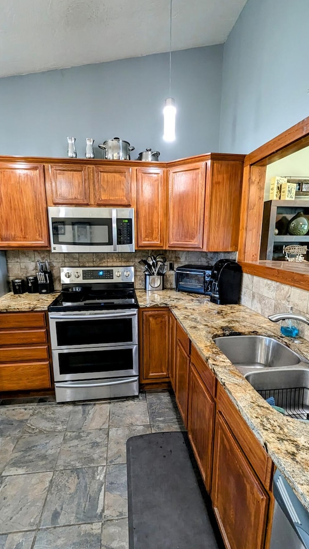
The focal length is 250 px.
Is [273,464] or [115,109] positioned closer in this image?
[273,464]

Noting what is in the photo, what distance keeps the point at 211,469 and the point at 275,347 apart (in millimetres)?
778

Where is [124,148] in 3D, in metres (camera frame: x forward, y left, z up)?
(2.51, 0.29, 1.22)

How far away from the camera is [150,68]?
270 cm

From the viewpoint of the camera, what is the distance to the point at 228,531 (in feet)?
3.52

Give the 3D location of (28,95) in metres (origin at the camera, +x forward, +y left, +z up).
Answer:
(2.59, 1.25, 1.77)

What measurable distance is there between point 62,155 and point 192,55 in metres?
1.69

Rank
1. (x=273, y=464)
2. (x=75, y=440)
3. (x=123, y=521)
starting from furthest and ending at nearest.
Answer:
(x=75, y=440)
(x=123, y=521)
(x=273, y=464)

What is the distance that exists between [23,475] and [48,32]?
3314mm

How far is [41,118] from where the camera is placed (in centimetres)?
263

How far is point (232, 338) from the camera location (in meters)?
1.63

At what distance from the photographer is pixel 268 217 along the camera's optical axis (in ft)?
9.01

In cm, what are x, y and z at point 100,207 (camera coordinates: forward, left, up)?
(251, 53, 65)

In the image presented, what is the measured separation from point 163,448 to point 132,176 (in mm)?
2357

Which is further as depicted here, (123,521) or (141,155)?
(141,155)

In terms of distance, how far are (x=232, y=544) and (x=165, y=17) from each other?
3497 millimetres

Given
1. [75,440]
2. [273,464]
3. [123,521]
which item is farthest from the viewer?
[75,440]

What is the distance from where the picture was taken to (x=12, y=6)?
72.8 inches

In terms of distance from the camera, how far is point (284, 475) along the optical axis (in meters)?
0.68

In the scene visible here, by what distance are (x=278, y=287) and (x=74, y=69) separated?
283 cm

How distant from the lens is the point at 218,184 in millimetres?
2332

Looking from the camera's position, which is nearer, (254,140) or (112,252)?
(254,140)

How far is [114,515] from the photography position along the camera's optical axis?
1375 mm
